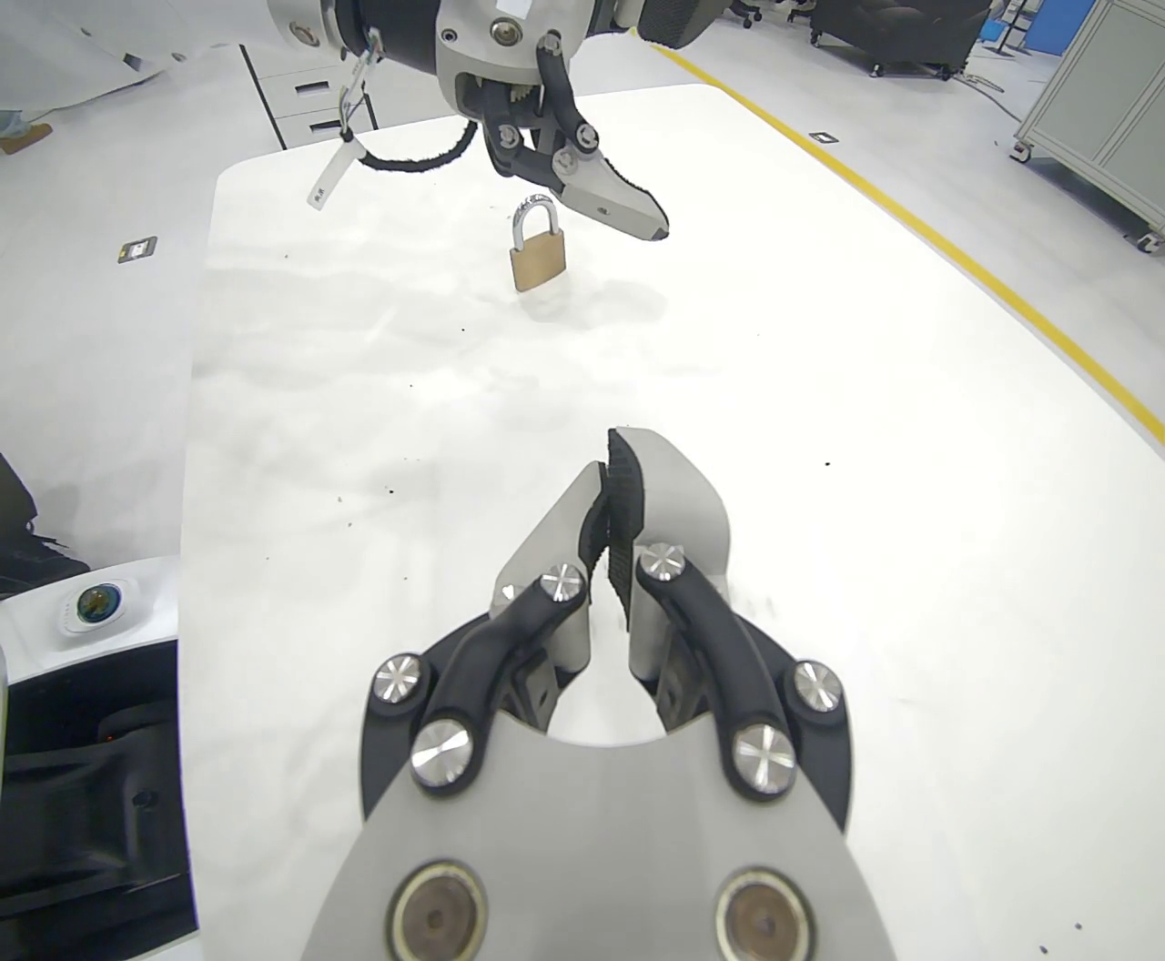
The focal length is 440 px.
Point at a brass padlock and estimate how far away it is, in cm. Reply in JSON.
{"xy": [540, 258], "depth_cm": 32.7}
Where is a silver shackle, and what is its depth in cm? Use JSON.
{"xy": [531, 201], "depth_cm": 29.2}
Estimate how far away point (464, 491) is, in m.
0.245
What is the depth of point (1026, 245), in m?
1.788
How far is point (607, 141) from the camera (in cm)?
47.6
